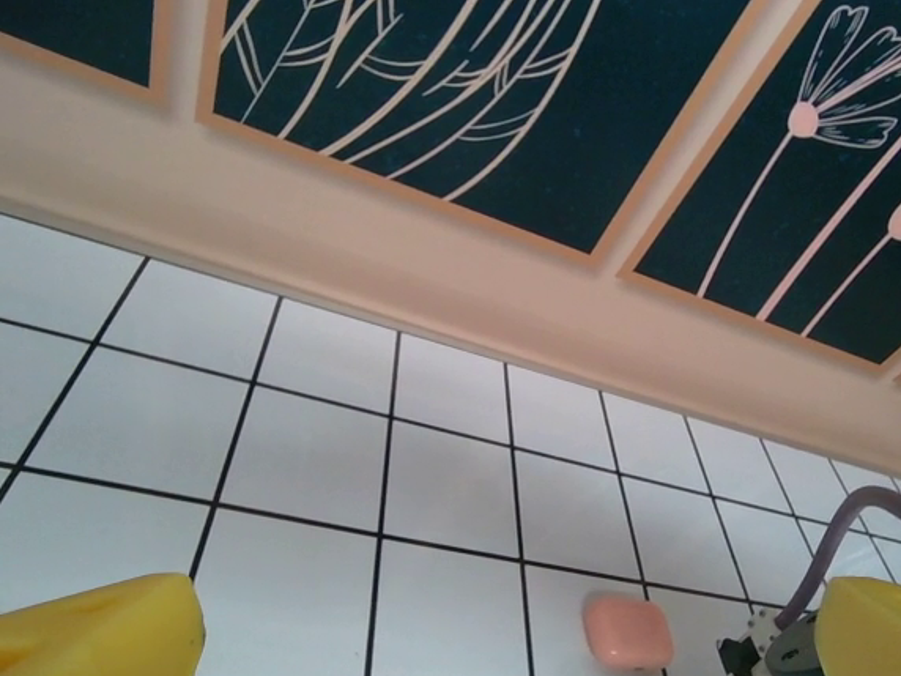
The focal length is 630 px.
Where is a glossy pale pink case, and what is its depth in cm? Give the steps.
Pixel: (627, 634)
Endpoints: (628, 598), (628, 668)
Size in the image = 668 - 598 = 70 px
Actual size ≈ 4.5 cm
Depth = focal length * actual size / size in the image = 630 * 4.5 / 70 = 40.5 cm
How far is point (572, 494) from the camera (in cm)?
49.0
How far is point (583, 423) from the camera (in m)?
0.556
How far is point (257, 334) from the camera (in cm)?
46.4
